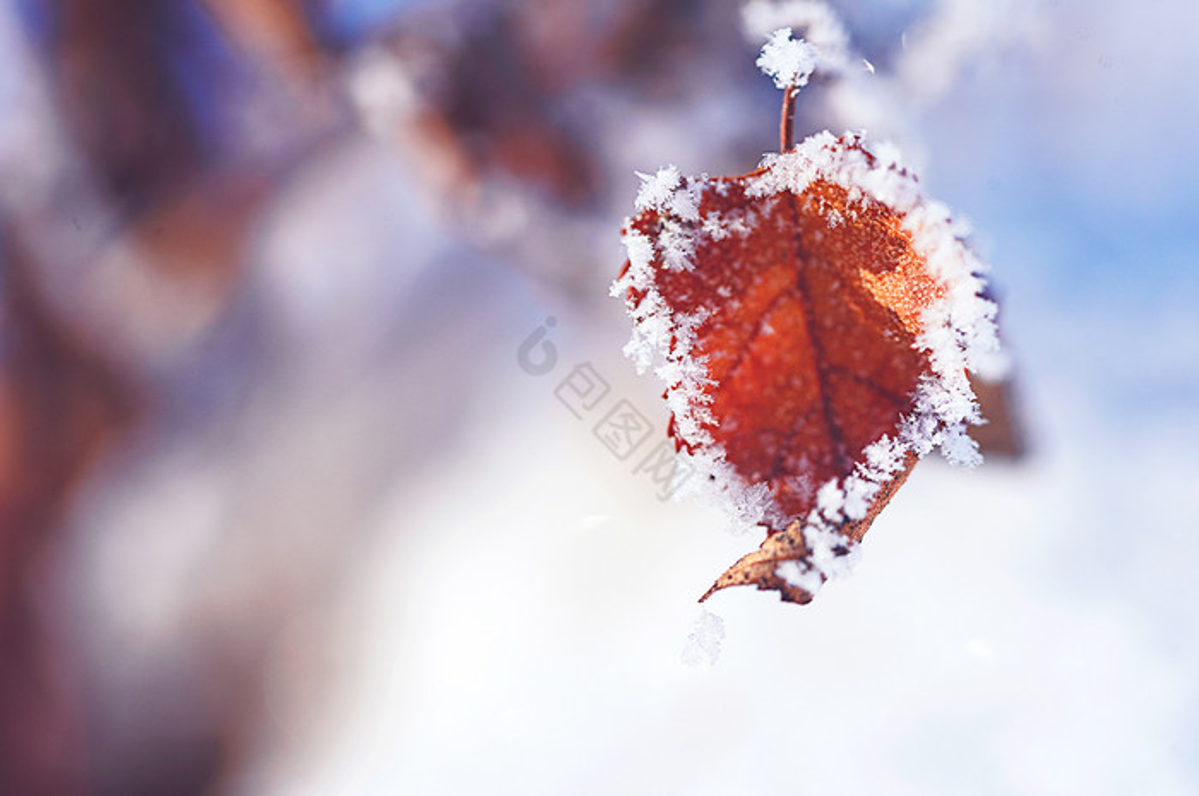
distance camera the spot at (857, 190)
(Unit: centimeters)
about 7.5 centimeters
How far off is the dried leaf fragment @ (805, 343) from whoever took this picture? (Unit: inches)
about 2.9 inches
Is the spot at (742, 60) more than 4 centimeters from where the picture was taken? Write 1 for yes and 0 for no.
1
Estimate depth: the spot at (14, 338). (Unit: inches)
about 4.3 inches
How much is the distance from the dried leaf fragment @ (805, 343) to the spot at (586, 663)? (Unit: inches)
about 1.9 inches
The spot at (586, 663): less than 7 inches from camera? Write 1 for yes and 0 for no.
1
